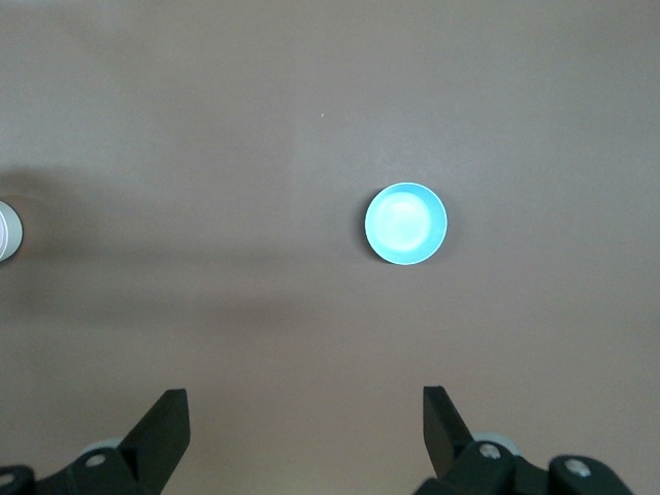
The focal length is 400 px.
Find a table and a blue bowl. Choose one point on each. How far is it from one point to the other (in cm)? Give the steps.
Table: pixel (206, 124), depth ≈ 60.6 cm
Blue bowl: pixel (407, 223), depth ≈ 62.5 cm
Offset across the image ≈ 34.4 cm
Depth offset = 62.5 - 60.6 = 1.9 cm
Straight-line distance = sqrt(offset across the image^2 + depth offset^2) = sqrt(34.4^2 + 1.9^2) = 34.5 cm
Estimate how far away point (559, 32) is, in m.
0.598
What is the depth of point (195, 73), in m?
0.597
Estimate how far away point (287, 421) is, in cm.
66.4
